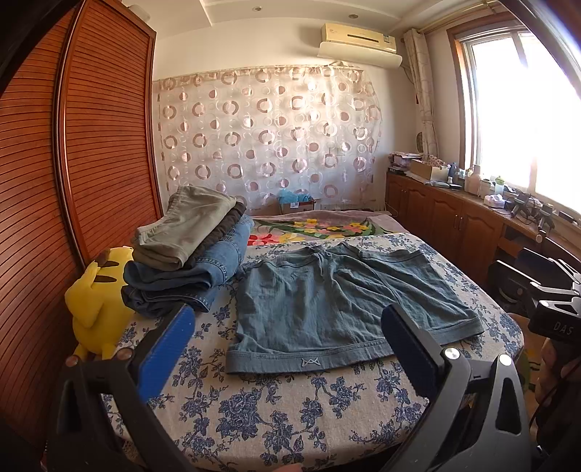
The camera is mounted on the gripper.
(1) Guess how far the surface at (365,171) is from the lens. (Unit: meters)
Solution: about 2.13m
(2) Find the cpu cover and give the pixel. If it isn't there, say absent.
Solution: absent
(3) what's the real distance the surface at (289,249) to the blue-flowered bed cover at (254,410)
(Unit: meters)
If it isn't there, say absent.
Solution: about 0.39m
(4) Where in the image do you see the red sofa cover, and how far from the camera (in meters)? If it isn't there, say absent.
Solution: absent
(5) Checking: how far is the surface at (123,165) from my camera right now in meters?
Solution: about 0.80m
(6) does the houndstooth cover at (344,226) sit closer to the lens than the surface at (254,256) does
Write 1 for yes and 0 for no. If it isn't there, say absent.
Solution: absent
